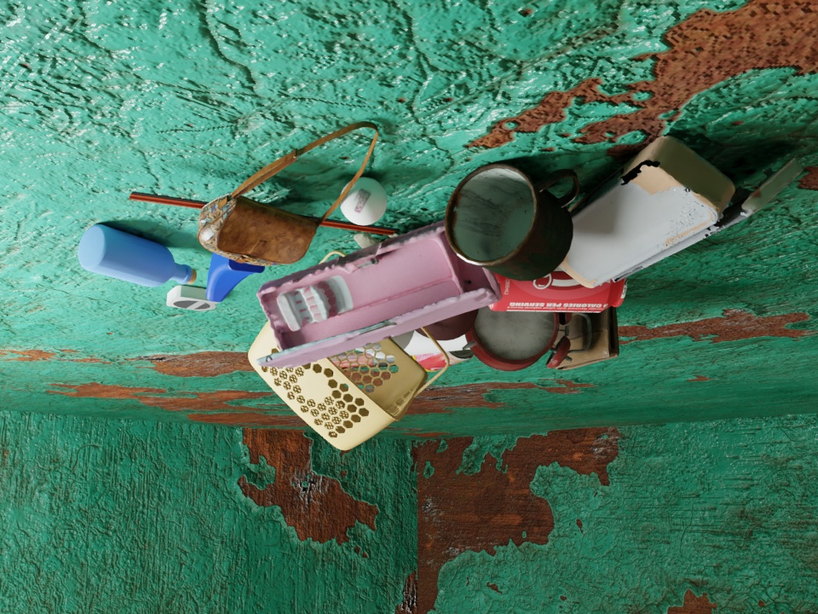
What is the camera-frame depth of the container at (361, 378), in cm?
88.5
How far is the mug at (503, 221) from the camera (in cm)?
65.1
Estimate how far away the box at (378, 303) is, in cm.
74.0
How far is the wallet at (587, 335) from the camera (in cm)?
100.3
